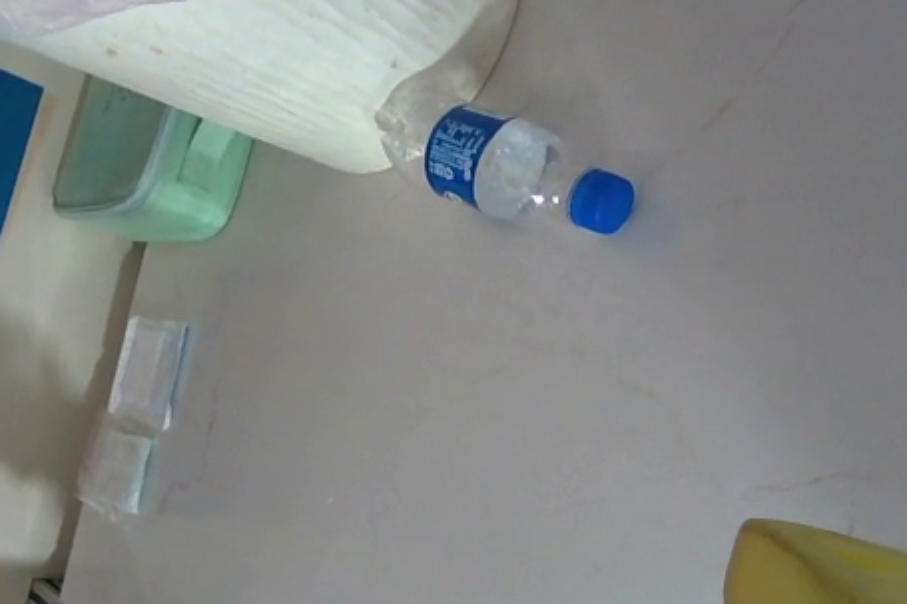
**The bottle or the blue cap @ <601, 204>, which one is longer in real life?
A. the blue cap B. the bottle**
B

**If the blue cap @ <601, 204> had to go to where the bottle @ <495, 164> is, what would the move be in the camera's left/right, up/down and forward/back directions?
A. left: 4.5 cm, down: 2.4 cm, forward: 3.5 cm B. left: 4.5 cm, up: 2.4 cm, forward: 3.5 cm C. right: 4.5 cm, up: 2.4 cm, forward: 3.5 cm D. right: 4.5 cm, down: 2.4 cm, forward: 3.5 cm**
B

